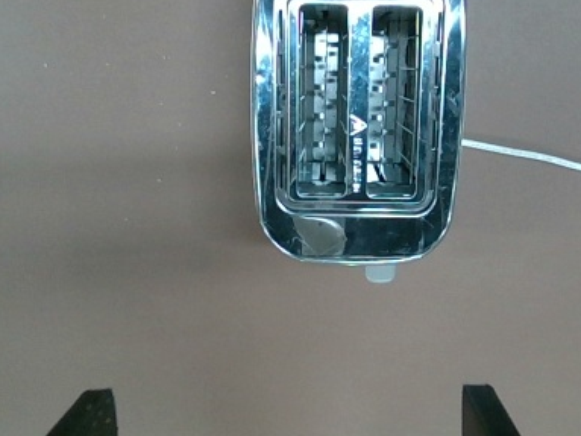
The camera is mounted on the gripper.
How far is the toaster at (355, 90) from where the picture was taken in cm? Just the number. 41.7
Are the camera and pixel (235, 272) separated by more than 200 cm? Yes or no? no
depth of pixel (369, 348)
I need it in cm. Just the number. 66.3
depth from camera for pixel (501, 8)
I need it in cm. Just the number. 56.2
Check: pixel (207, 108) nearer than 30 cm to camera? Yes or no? no
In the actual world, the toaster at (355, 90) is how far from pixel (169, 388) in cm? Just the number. 43.5
